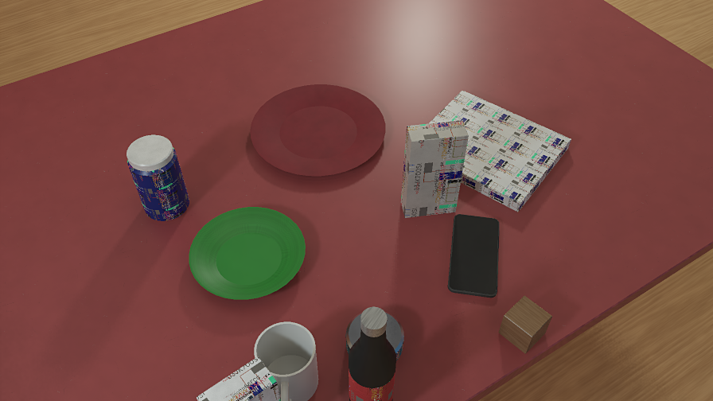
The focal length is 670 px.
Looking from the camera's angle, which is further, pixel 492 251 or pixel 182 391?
pixel 492 251

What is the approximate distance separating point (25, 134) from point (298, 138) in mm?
534

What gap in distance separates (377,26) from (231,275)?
746mm

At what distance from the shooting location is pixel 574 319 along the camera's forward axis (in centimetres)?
102.5

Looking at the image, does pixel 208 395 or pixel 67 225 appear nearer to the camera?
pixel 208 395

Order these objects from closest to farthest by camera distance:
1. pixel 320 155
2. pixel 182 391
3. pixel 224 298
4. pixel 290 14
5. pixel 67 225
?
pixel 182 391 → pixel 224 298 → pixel 67 225 → pixel 320 155 → pixel 290 14

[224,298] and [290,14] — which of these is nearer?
[224,298]

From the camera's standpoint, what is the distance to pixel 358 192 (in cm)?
119.9

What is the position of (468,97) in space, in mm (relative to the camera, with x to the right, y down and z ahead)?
(224, -207, 1336)

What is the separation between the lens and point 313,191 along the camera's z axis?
120.1 centimetres

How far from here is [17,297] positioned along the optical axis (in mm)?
1052

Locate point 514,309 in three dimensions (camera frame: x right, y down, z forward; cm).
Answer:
(23.2, 16.1, 97.8)

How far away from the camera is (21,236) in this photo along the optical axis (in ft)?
3.715

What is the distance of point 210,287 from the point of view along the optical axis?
40.89 inches

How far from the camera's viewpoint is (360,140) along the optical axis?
1279 millimetres

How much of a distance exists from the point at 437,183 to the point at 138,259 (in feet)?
1.672

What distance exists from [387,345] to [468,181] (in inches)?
18.74

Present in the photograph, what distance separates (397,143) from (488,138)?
173 millimetres

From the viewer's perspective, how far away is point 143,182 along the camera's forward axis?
3.531 feet

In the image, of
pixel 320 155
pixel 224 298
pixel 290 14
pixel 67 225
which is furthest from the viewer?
pixel 290 14

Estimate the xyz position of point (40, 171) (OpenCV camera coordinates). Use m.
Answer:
(-0.586, -0.054, 1.234)

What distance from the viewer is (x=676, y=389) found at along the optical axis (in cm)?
162.5

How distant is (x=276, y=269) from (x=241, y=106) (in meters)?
0.422
